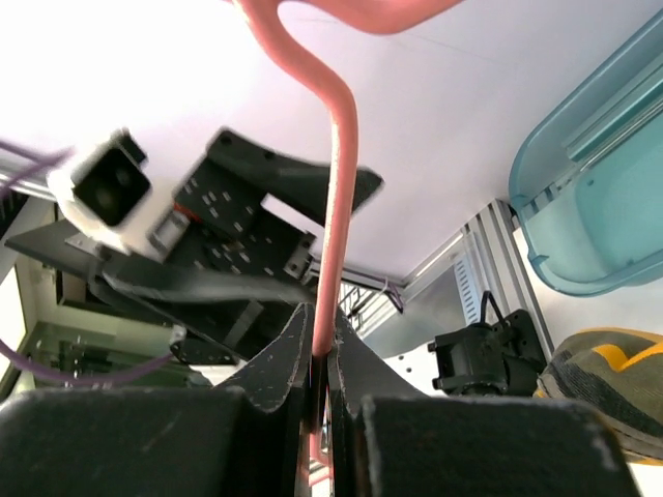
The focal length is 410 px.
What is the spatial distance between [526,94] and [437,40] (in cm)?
15.0

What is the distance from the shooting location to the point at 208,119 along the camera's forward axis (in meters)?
0.573

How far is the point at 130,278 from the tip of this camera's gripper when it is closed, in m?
0.124

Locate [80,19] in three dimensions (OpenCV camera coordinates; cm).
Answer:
(-29.3, -27.2, 46.8)

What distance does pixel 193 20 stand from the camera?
0.464 meters

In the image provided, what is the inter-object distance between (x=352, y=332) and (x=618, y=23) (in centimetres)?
54.8

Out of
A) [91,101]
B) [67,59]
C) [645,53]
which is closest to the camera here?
[645,53]

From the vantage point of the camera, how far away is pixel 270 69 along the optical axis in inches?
20.16

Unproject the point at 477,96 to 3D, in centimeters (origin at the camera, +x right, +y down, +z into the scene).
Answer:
(19.4, -20.6, 53.6)

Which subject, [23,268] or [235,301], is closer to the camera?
[235,301]

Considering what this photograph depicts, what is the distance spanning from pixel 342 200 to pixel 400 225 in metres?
0.669

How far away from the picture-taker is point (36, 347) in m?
4.645

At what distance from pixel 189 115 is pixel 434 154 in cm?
36.3

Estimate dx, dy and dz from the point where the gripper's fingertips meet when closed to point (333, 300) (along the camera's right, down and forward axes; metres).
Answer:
(0.004, -0.008, -0.048)

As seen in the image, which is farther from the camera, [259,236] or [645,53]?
[645,53]

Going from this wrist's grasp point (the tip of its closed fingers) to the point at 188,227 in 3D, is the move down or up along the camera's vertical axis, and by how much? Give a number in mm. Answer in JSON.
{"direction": "up", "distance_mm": 36}

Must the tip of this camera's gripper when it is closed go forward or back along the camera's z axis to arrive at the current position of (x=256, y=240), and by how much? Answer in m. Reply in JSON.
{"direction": "forward", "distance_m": 0.123}

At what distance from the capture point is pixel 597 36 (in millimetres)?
467

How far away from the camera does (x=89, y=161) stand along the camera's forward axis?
0.226 metres

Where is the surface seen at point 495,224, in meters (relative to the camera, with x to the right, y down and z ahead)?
(0.276, -0.047, 0.680)

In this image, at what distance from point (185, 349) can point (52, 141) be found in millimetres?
472

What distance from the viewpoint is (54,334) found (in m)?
4.696

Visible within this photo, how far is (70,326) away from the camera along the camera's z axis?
15.575ft

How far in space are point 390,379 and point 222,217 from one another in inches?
7.93

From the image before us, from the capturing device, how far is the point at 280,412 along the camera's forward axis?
40 mm

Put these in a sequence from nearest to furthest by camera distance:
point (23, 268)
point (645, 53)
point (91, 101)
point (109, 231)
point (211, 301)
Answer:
point (211, 301) < point (109, 231) < point (645, 53) < point (91, 101) < point (23, 268)
